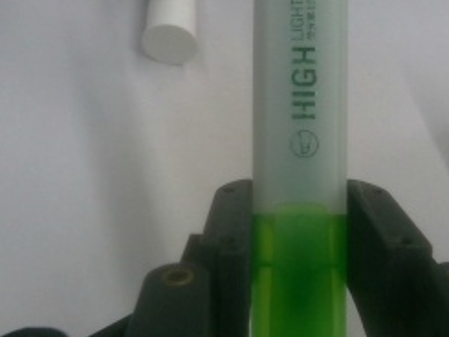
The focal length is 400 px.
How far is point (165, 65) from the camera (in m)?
0.20
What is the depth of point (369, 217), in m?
0.08
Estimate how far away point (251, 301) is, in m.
0.09
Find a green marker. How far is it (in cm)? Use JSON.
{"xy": [299, 59], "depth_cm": 8.5}
